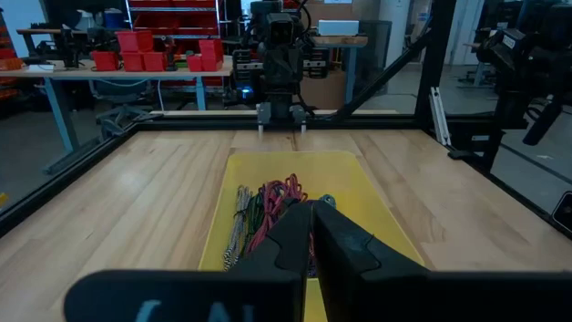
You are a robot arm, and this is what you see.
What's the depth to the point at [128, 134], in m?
0.7 metres.
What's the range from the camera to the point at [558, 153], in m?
2.6 metres.
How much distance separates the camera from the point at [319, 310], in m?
0.3 metres.
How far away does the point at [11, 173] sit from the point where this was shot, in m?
2.3 metres.
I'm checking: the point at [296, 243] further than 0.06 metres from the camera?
Yep.
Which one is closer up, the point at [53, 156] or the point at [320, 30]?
The point at [320, 30].
